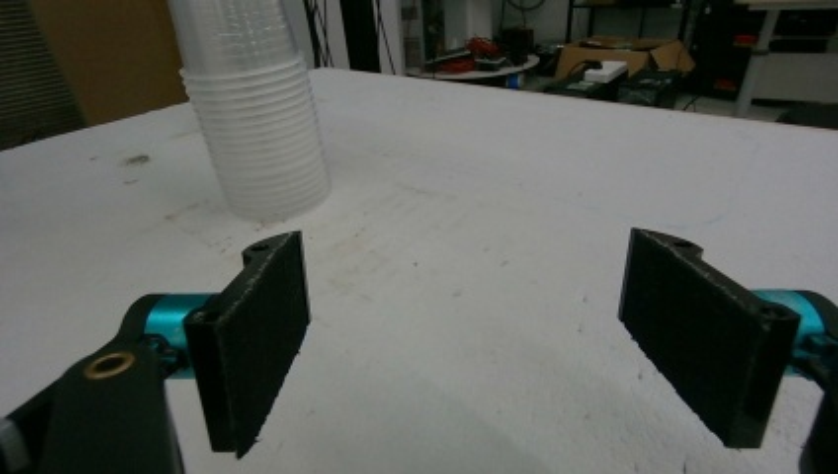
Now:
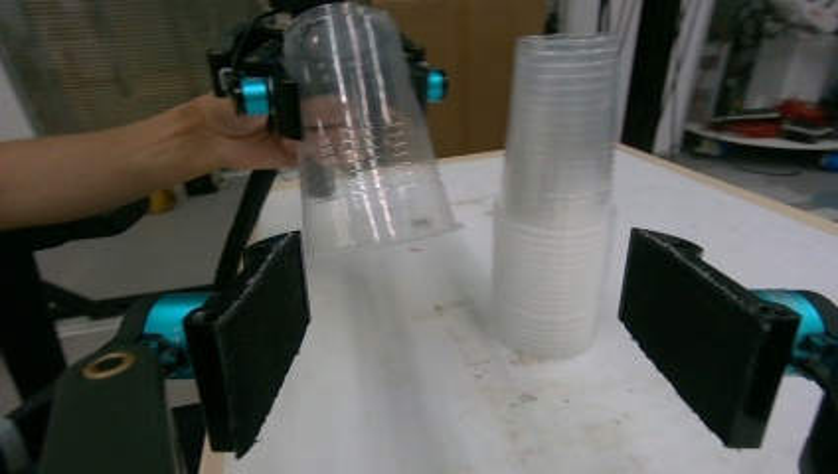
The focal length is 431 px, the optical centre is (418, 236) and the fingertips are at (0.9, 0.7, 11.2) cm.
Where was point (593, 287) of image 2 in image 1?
[313, 133]
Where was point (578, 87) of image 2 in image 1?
out of view
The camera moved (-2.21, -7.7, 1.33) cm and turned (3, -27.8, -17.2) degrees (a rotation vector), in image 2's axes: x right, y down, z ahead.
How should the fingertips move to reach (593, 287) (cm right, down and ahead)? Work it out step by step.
Match in image 1: (313, 133)
Lens distortion: small
With the camera's turn undone = (313, 133) rotated by (-3, 27.8, 17.2) degrees = (556, 160)
Disparity in y = 160 − 287 = -127 px
Pixels from centre = 160 − 236 = -76 px
Depth = (focal length × move down − pixels from centre × move ahead) / disparity = (431 × (-7.7) − (-76) × 1.33) / (-127) = (-3318.7 − (-101.08)) / (-127) = -3217.62 / (-127) = 25.3 cm
Right of the camera = (x − centre x) × depth / focal length = (593 − 418) × 25.3 / 431 = 10.3 cm
Down from the camera = (y − centre y) × depth / focal length = (287 − 236) × 25.3 / 431 = 3.0 cm
From the fingertips = (right, down, depth) − fingertips = (10.3, 3.0, 25.3) − (0.9, 0.7, 11.2) = (9.4, 2.3, 14.1) cm
Is that point where the fingertips would close? no
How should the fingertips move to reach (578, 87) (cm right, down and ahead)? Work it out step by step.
Match in image 1: out of view, so can't triangulate
Depth by eye ≈ 20.2 cm
Right of the camera = (x − centre x) × depth / focal length = (578 − 418) × 20.2 / 431 = 7.5 cm
Down from the camera = (y − centre y) × depth / focal length = (87 − 236) × 20.2 / 431 = -7.0 cm
From the fingertips = (right, down, depth) − fingertips = (7.5, -7.0, 20.2) − (0.9, 0.7, 11.2) = (6.6, -7.7, 9.0) cm
Is that point where the fingertips would close? no
